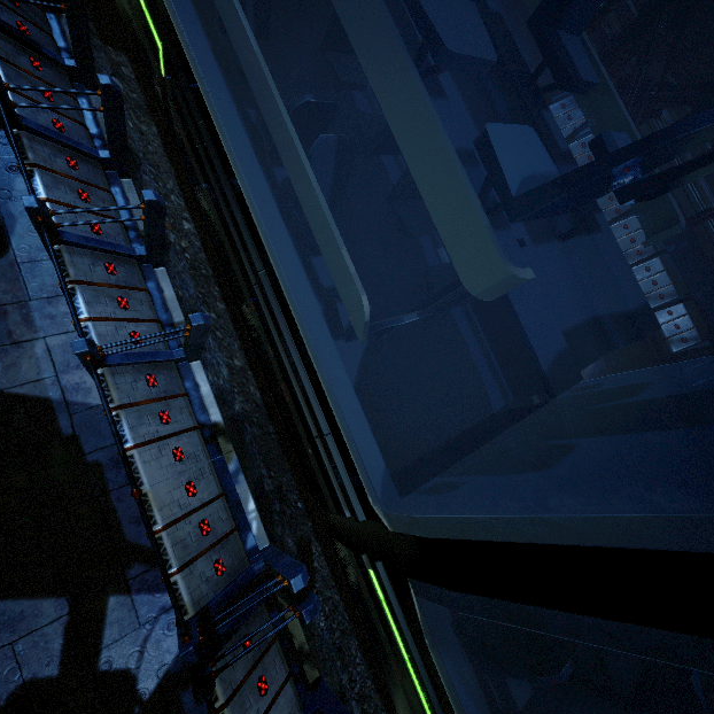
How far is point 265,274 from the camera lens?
3.10 metres

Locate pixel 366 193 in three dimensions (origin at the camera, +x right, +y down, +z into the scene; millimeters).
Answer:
(112, -1935, 4355)

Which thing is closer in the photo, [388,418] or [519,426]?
[519,426]

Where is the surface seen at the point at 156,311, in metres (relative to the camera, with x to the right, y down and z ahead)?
(-2.21, -0.50, 4.03)

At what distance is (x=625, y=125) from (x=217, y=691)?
5437 millimetres

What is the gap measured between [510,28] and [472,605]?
1462cm

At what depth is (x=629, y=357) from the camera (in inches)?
373

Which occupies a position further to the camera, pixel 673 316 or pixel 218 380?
pixel 673 316

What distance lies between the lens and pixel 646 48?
337 inches

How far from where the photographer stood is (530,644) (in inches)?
114

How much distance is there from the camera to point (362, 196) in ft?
14.1

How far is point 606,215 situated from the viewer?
946 cm

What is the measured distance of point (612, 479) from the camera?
1683mm

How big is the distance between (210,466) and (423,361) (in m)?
2.47

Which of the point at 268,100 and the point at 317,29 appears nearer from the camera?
the point at 268,100

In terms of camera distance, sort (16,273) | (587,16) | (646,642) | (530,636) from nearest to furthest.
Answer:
(646,642) < (587,16) < (530,636) < (16,273)

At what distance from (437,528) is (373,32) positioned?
2.57 metres

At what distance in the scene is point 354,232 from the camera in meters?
4.09

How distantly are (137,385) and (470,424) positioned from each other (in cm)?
339

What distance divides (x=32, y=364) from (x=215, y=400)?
171 centimetres

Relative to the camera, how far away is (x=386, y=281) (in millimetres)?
4107

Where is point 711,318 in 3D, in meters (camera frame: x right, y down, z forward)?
(10.69, -1.16, 11.18)

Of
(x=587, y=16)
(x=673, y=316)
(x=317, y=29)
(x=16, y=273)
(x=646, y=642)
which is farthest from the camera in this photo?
(x=673, y=316)
